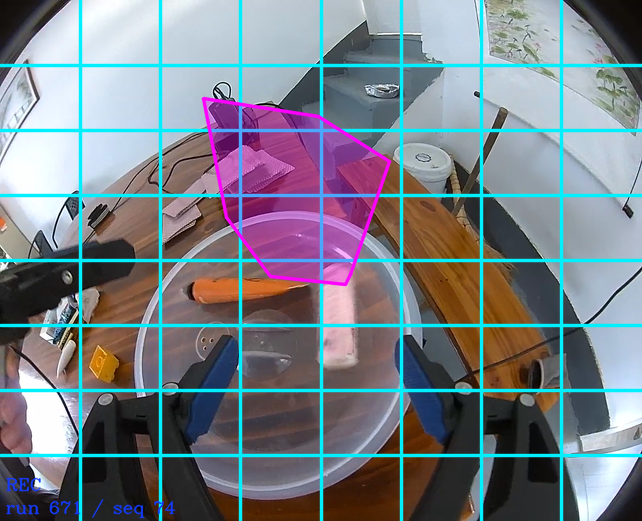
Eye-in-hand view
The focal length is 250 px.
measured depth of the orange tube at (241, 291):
19.4 centimeters
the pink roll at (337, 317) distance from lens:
15.9 centimeters
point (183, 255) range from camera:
27.3 centimeters
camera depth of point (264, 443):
13.9 centimeters
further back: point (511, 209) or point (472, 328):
point (511, 209)
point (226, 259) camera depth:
22.9 centimeters
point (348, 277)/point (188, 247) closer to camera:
point (348, 277)
